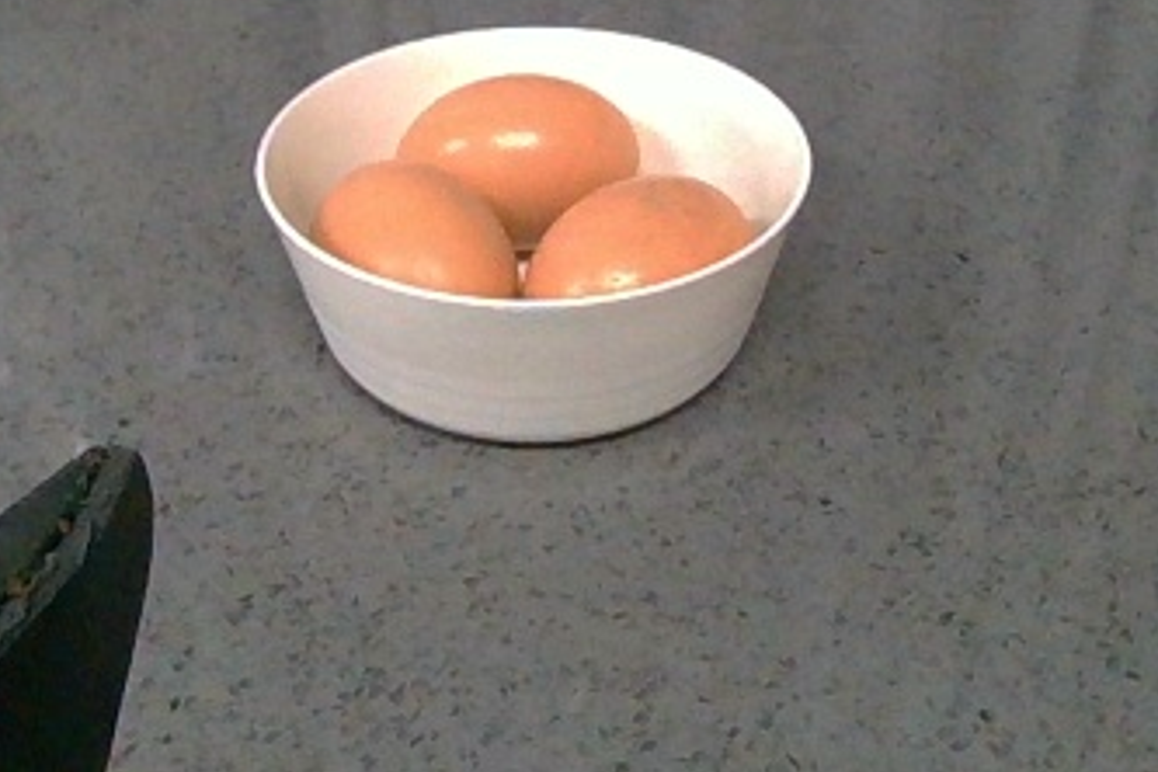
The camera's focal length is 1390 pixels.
1. Where along the depth axis is the egg at x=655, y=227, counting from the camera?
[A] 56 centimeters [B] 28 centimeters
[B] 28 centimeters
2. What is the true length of the egg at x=655, y=227, not its size in pixels?
[A] 7 centimeters [B] 4 centimeters
[B] 4 centimeters
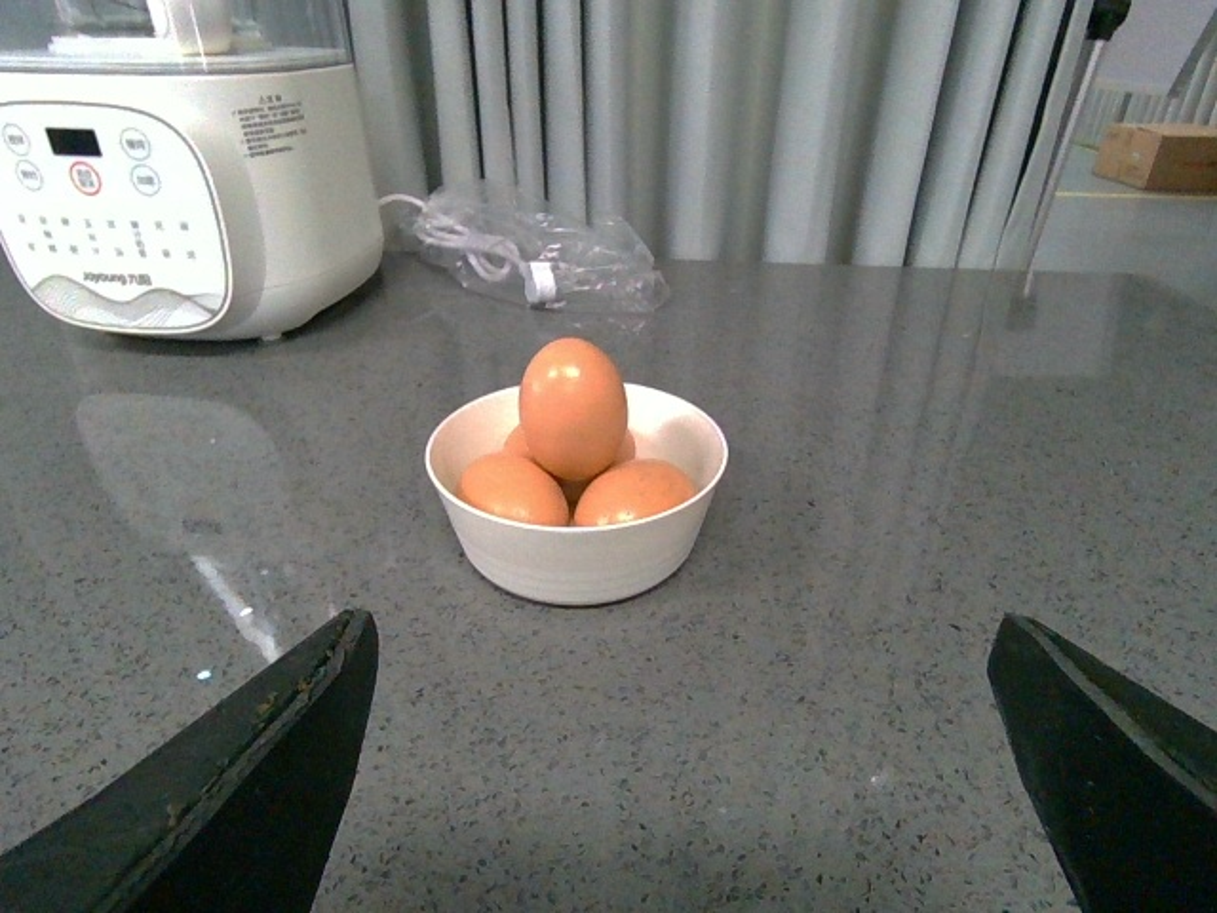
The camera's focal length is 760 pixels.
3. Where along the depth axis is the egg at x=573, y=390, counting from the camera?
[A] 28 centimeters [B] 43 centimeters
[A] 28 centimeters
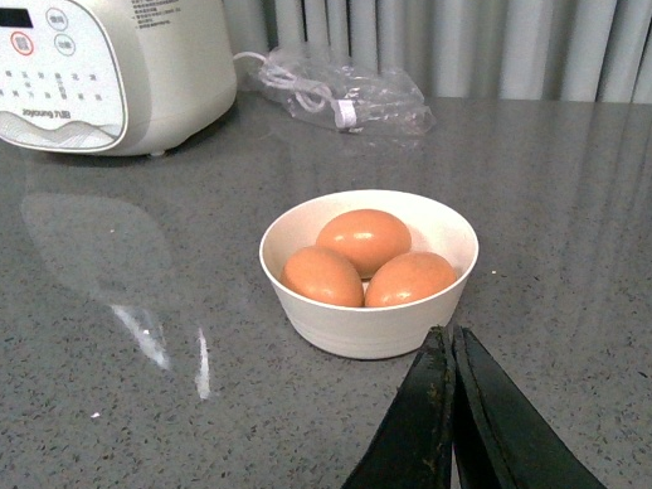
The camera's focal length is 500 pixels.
4. Where along the depth axis is the egg at x=412, y=276, counting from the camera?
[A] 25 centimeters [B] 16 centimeters [C] 10 centimeters
[A] 25 centimeters
